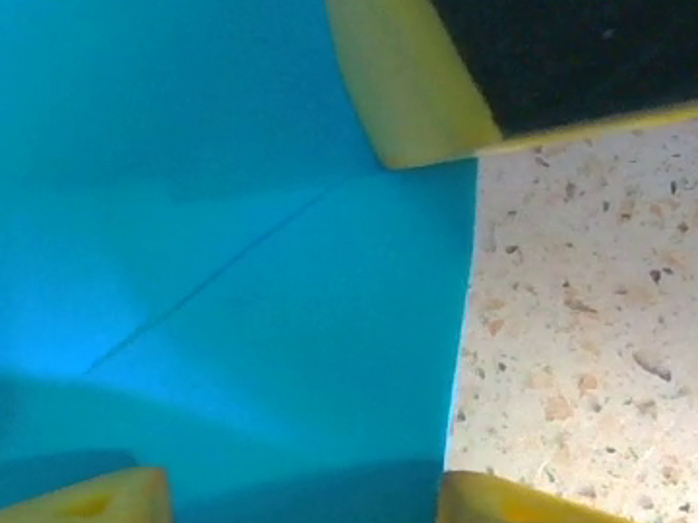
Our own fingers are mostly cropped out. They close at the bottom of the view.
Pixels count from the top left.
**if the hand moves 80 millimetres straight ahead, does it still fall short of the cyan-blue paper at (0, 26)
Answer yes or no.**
No.

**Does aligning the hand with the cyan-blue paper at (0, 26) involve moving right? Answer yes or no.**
No.

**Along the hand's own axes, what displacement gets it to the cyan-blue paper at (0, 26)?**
49 millimetres left; 48 millimetres up; 54 millimetres forward.

